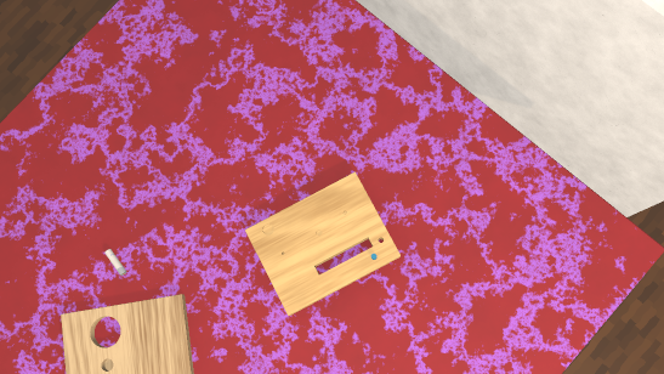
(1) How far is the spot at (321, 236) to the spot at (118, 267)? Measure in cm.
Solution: 31.2 cm
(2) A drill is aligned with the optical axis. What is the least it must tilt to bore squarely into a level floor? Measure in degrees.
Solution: 14°
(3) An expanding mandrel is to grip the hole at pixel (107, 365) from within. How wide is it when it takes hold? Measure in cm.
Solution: 1.8 cm
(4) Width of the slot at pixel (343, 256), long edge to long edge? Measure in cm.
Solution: 1.6 cm
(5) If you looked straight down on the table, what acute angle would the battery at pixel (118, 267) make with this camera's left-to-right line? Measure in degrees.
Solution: 53°
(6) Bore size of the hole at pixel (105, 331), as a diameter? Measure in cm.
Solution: 4.7 cm
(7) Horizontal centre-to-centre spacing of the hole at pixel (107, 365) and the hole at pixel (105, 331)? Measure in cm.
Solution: 4.9 cm
